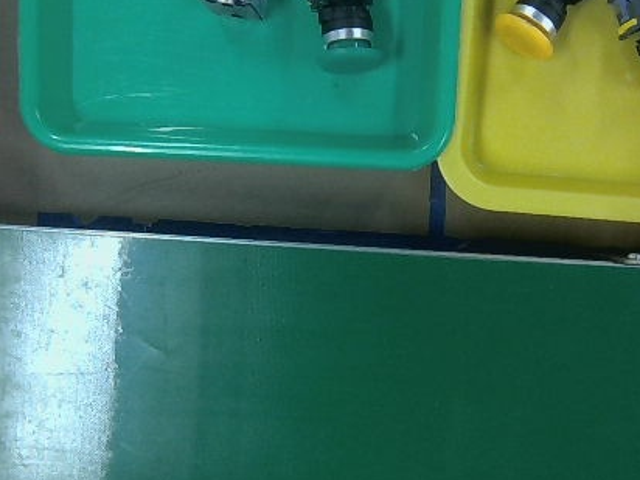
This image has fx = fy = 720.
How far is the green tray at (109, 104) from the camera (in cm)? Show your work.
Physical span ≈ 24.7 cm
Edges: (20, 42), (457, 42)
Span in the image = 457 - 20 = 437 px
Depth = focal length × physical span / span in the image = 720 × 24.7 / 437 = 40.7 cm
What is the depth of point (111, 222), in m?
0.447
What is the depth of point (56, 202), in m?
0.445
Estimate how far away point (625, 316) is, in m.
0.384
